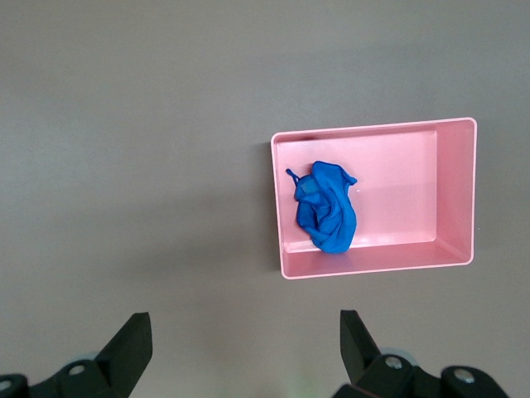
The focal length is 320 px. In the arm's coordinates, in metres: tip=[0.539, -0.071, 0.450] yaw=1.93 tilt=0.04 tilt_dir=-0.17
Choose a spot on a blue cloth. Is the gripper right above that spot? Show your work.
Blue cloth: at (325, 215)
Where the gripper would land: (264, 195)
Gap right in the picture ≈ 0.111 m
Gap up in the picture ≈ -0.033 m
Picture right, in the arm's axes = (cos(yaw), sin(yaw)) = (cos(1.93), sin(1.93)) = (-0.352, 0.936)
Picture up, in the arm's axes = (-sin(yaw), cos(yaw)) = (-0.936, -0.352)
Move = gap right · picture right + gap up · picture up = 0.111 · (-0.352, 0.936) + (-0.033) · (-0.936, -0.352) = (-0.008, 0.116) m
Target = tip + move = (0.539, -0.071) + (-0.008, 0.116) = (0.531, 0.045) m
Length of the move = √((-0.008)² + 0.116²) = 0.116 m
Lined up (within 0.02 m)? 0.116 ≥ 0.02, so no
